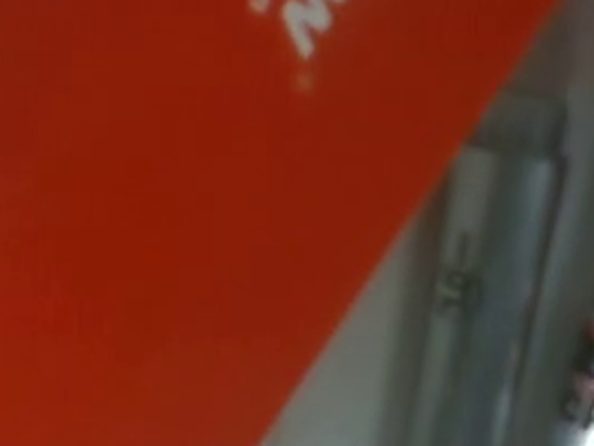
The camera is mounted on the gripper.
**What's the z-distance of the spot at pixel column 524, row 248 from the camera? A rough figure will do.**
11 centimetres

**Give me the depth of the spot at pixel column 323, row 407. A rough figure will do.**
11 centimetres

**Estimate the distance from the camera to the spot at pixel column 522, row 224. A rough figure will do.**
11 centimetres

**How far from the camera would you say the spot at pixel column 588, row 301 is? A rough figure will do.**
11 centimetres

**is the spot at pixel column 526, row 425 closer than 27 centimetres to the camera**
yes

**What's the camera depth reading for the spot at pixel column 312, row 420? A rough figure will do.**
11 centimetres

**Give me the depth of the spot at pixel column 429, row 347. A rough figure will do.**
11 centimetres

